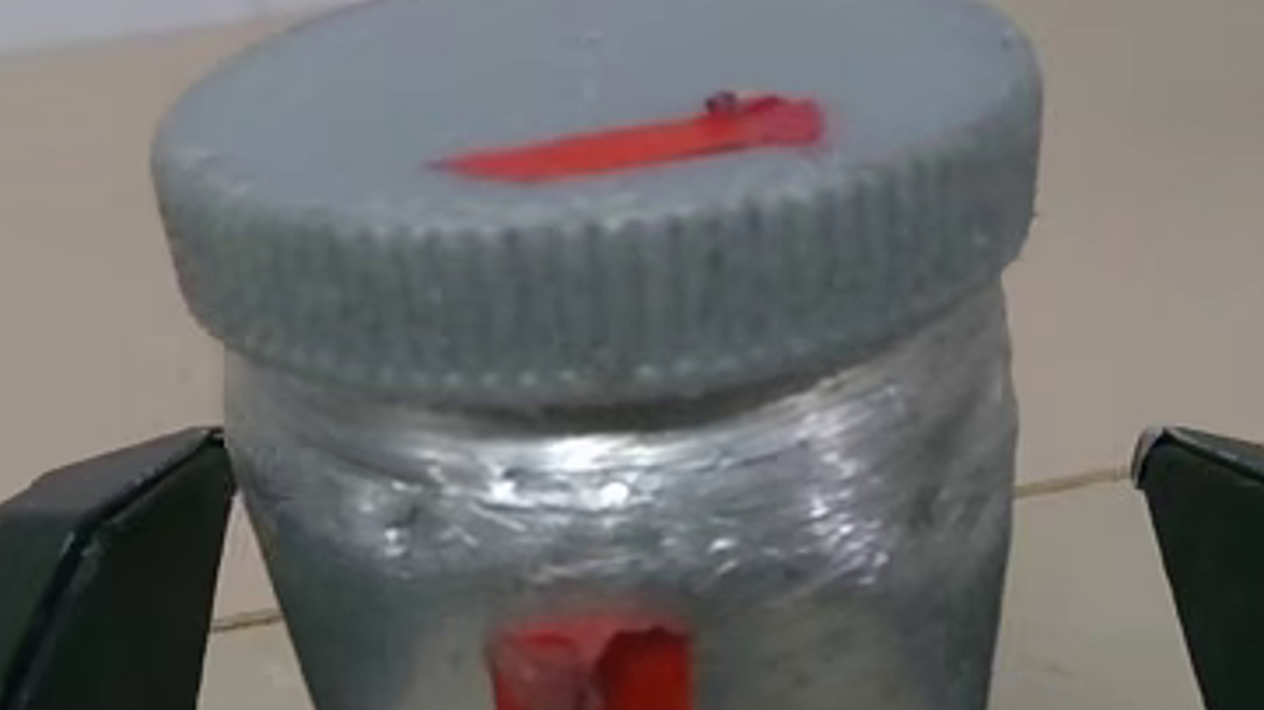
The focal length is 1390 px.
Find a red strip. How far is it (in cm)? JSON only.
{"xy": [765, 120], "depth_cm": 6.3}
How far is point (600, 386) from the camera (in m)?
0.06
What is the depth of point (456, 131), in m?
0.07
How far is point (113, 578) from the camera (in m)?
0.07
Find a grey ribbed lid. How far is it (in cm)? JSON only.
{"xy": [344, 260], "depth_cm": 6.2}
